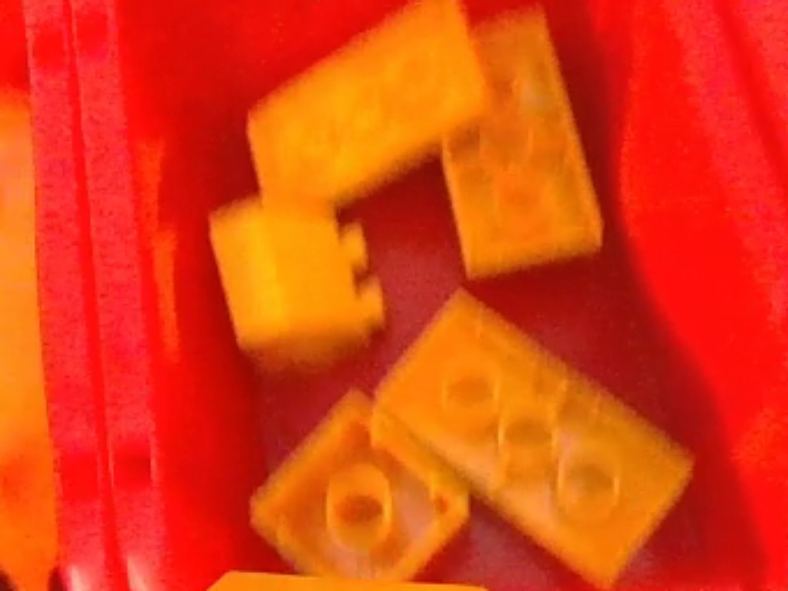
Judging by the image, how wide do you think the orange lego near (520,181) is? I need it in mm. 32 millimeters
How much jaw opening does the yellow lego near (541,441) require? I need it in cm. About 3.4 centimeters, judging by the image.
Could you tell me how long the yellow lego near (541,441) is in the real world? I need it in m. Somewhere around 0.065 meters.
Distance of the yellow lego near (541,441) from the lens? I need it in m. The depth is 0.199 meters.
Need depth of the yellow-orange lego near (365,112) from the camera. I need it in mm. The yellow-orange lego near (365,112) sits about 224 millimeters away.
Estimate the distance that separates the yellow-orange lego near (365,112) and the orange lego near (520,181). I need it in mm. Approximately 43 millimeters.
